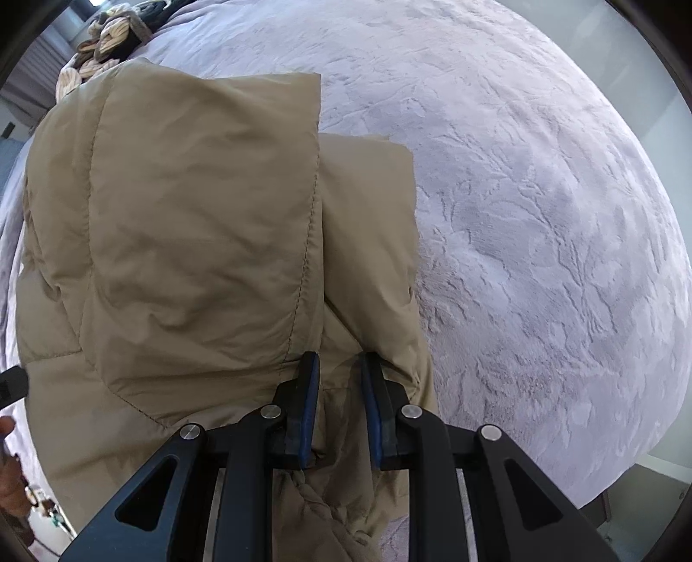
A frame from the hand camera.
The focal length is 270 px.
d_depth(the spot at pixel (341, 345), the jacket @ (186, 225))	3.0 cm.
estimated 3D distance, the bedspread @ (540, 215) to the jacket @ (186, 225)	20.9 cm.
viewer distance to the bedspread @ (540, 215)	14.5 cm.
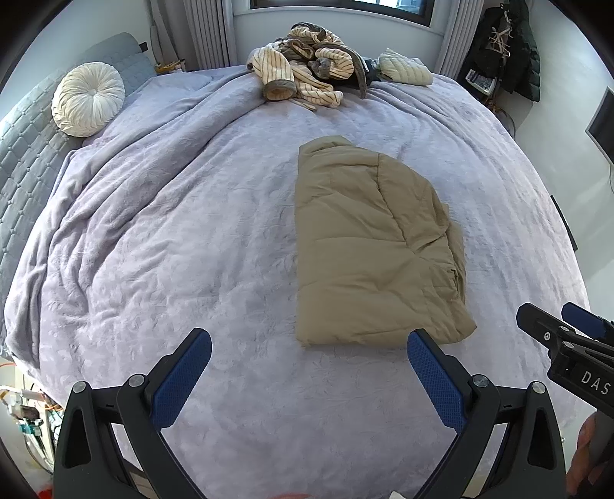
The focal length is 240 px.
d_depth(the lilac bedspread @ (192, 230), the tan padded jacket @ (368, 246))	15.0 cm.
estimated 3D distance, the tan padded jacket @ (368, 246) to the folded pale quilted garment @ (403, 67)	107.2 cm.
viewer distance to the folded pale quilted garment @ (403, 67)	77.9 cm.
